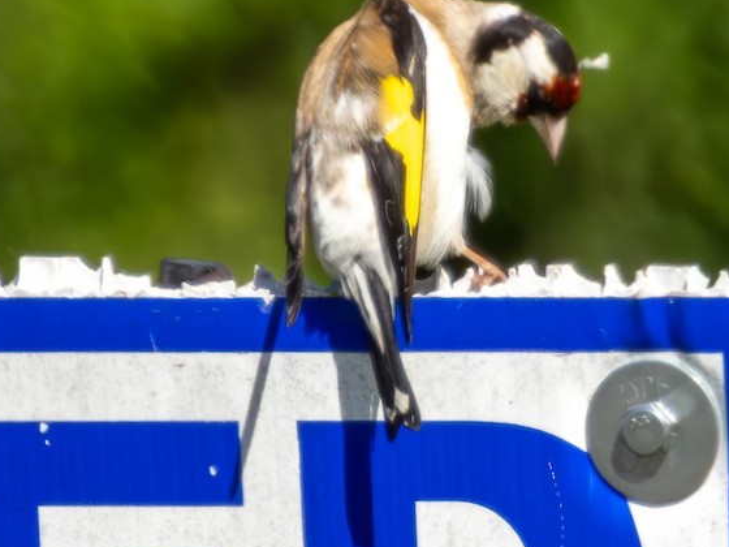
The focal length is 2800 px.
[INFO] spatial distance the bird located at (x=412, y=150) to pixel (x=320, y=440) (centimeters): 19
[INFO] measured distance pixel (x=397, y=435) to pixel (x=475, y=533) (centimeters): 2
[INFO] sensor-to-pixel (x=320, y=440) distance (centimeters): 46
